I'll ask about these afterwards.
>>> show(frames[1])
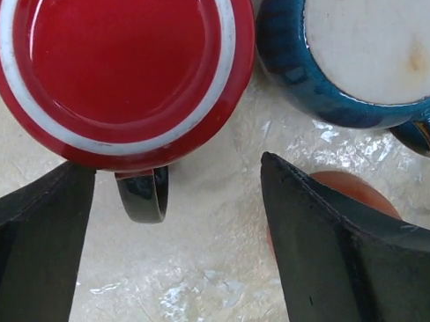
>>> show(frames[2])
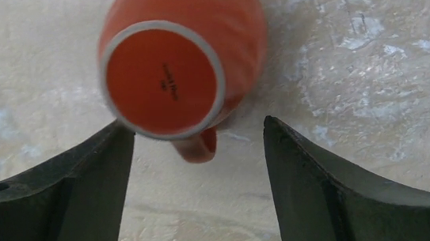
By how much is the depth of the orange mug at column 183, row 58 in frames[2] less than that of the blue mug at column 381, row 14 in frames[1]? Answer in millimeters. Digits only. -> 25
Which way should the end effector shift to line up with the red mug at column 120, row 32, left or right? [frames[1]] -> left
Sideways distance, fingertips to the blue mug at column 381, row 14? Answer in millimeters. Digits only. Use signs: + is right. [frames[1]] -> 70
